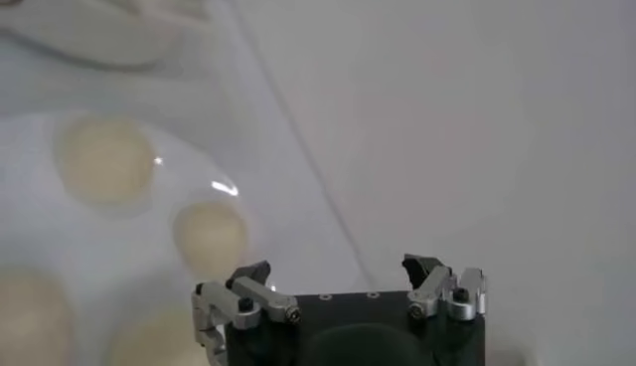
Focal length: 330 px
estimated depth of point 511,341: 19.5 inches
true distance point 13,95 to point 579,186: 25.0 inches
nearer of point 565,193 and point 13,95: point 13,95
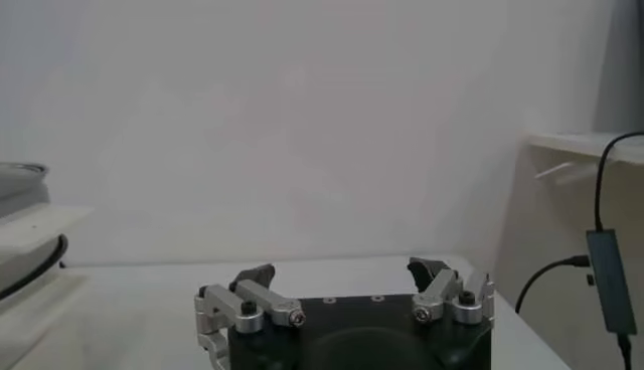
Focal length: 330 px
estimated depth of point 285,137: 21.7 inches
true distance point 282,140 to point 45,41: 15.6 inches
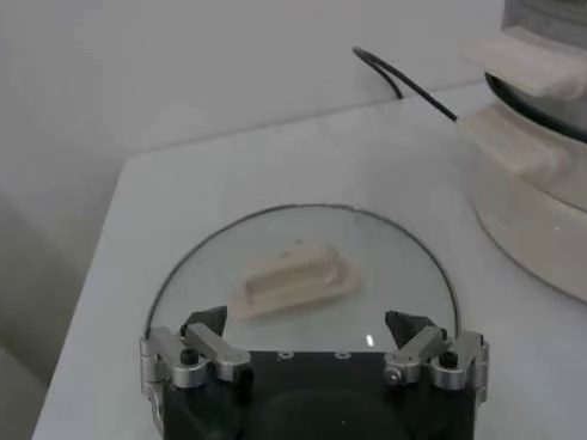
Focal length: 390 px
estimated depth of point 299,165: 20.8 inches
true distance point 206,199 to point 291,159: 5.0 inches
